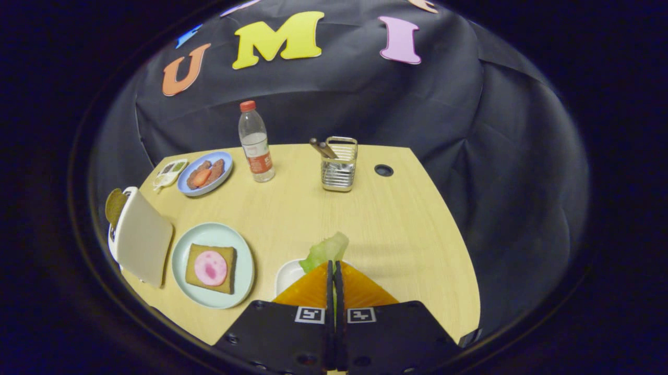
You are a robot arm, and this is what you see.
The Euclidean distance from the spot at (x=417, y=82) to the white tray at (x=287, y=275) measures 80.9 centimeters.
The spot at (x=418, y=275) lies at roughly 24.7 centimeters from the camera.
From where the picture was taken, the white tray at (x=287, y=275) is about 23.9 centimeters away.
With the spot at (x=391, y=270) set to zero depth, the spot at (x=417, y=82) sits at 21.4 centimeters.
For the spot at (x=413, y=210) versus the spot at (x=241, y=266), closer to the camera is the spot at (x=241, y=266).
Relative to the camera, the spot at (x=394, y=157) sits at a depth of 53.0 centimeters.
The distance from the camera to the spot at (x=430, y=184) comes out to 43.9 centimeters.
